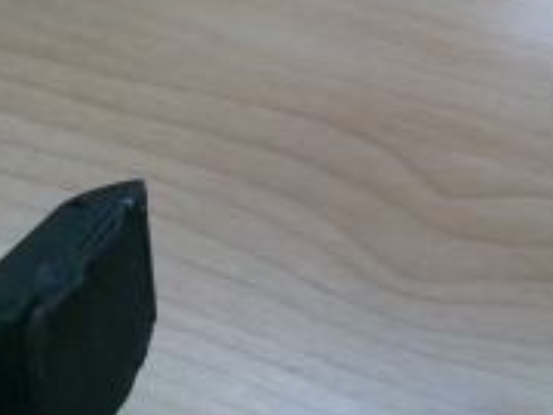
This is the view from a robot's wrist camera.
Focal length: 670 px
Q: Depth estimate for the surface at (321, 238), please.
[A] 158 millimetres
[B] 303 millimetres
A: A
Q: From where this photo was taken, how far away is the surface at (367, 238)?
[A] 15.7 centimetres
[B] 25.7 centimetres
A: A
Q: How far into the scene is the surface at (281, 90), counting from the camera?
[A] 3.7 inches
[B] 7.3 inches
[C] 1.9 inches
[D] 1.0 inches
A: B
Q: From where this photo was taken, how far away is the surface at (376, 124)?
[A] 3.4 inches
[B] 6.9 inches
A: B
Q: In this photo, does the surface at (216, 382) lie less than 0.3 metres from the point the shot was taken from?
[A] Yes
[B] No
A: A
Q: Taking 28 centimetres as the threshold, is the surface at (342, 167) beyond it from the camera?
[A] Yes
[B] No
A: B
